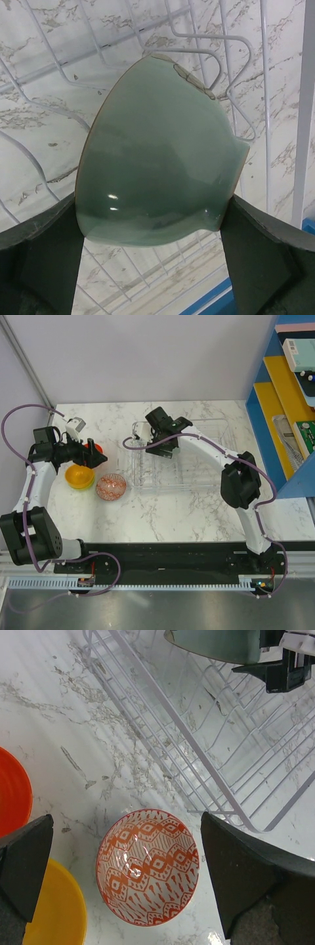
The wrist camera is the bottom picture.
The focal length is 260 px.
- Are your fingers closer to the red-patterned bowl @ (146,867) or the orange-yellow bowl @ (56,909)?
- the orange-yellow bowl
